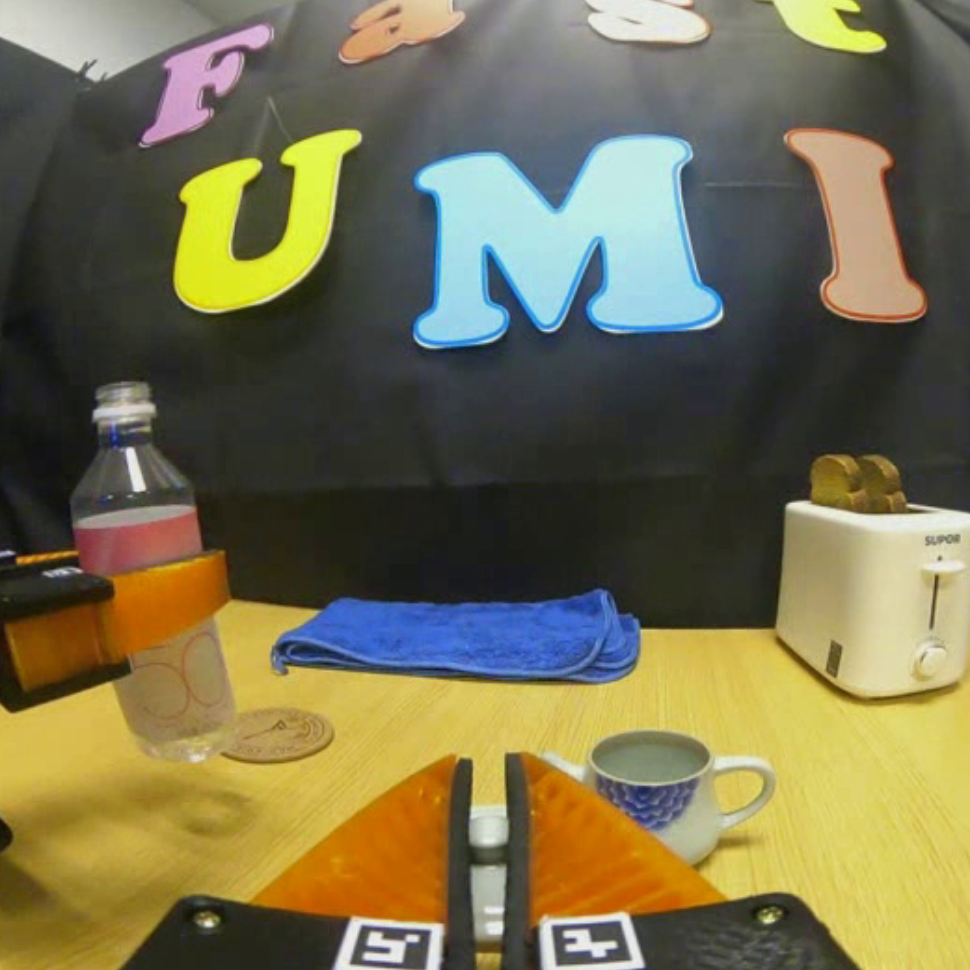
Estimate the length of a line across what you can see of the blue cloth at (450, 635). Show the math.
Actual span ~ 35.2 cm
Edges: (282, 635), (639, 635)
Apparent span = 639 - 282 = 357 px
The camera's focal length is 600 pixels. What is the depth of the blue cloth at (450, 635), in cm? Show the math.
Depth = focal length * actual span / apparent span = 600 * 35.2 / 357 = 59.2 cm
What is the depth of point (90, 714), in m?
0.39
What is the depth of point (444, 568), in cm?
69.2
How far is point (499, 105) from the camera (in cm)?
64.0
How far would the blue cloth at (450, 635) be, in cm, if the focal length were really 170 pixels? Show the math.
Depth = focal length * actual span / apparent span = 170 * 35.2 / 357 = 16.8 cm
